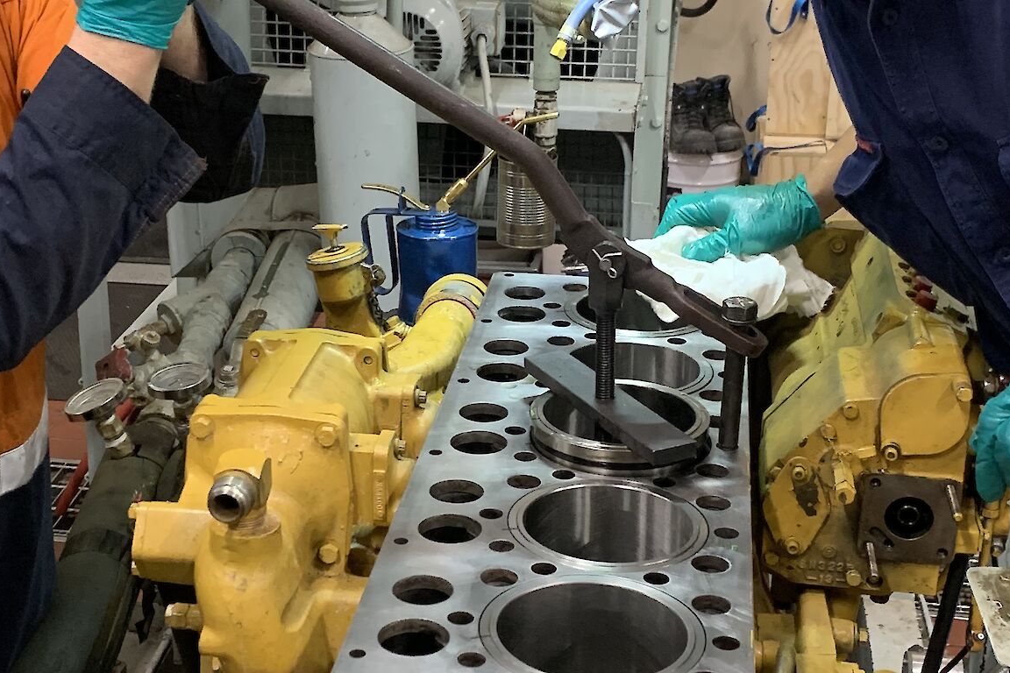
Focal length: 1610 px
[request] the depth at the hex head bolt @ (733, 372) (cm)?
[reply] approx. 120.2 centimetres
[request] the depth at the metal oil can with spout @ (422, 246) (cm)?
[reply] approx. 191.0 centimetres
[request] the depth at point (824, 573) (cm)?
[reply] approx. 125.5 centimetres
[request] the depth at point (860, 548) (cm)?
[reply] approx. 123.6 centimetres
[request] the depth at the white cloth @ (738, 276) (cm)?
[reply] approx. 139.6 centimetres
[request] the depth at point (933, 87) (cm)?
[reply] approx. 126.7 centimetres
